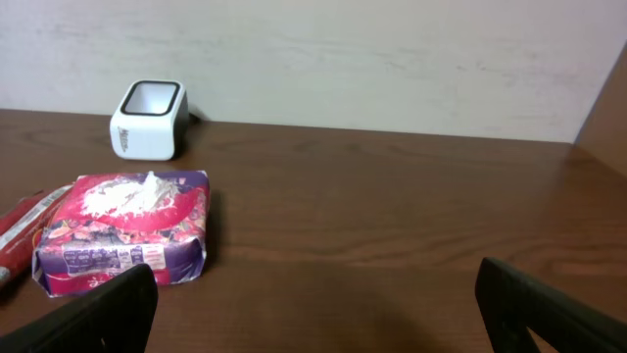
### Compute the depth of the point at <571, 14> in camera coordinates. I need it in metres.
The distance between the lens and the point at <571, 14> is 0.533 meters.

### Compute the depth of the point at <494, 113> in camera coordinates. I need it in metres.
The distance between the lens and the point at <494, 113> is 0.612 meters.

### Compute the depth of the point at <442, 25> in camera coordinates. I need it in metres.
The distance between the lens and the point at <442, 25> is 0.531 meters.

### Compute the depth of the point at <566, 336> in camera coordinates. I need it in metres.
The distance between the lens and the point at <566, 336> is 0.064 meters.

